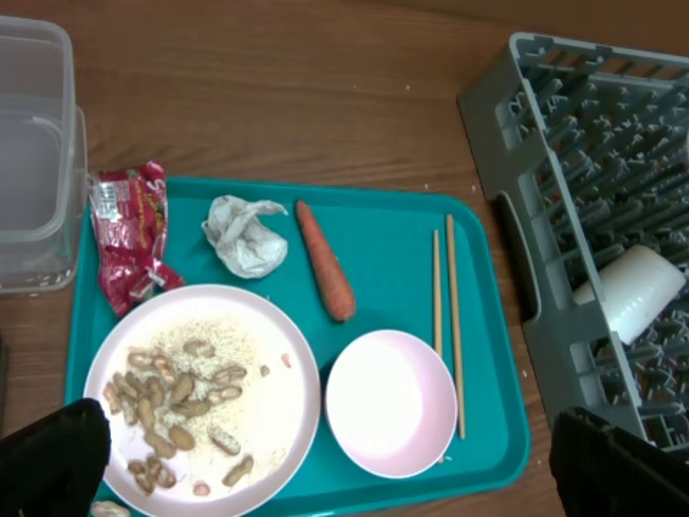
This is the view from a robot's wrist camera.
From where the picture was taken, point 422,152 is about 57.3 centimetres away.
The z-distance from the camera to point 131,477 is 34.9 centimetres.
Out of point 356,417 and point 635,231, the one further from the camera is point 635,231.
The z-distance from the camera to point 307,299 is 45.2 centimetres.
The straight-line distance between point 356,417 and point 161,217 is 24.7 centimetres.
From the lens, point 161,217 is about 40.4 centimetres away.
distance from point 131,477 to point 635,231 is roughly 61.0 centimetres
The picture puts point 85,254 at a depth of 38.8 centimetres.
